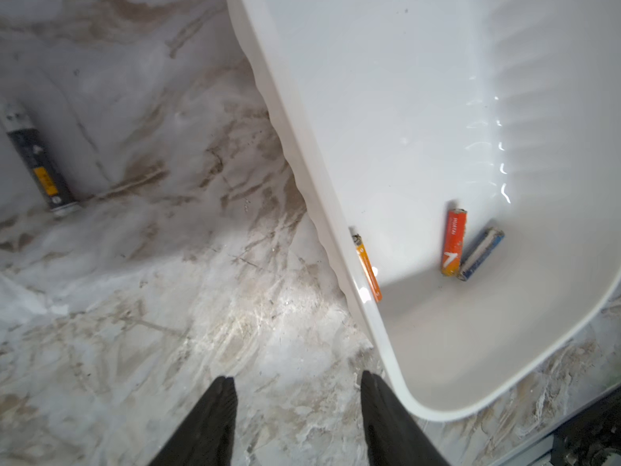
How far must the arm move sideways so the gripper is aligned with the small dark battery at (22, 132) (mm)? left: 107mm
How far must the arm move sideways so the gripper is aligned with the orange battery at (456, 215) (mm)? right: 103mm
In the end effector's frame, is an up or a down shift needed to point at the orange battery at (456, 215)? up
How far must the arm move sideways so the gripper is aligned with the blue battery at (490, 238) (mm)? right: 133mm
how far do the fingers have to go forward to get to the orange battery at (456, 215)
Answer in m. 0.101m
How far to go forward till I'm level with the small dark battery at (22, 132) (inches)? 1.9in
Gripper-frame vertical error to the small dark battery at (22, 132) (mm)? up: 76mm
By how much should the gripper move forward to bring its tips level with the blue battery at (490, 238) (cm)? 10.3cm
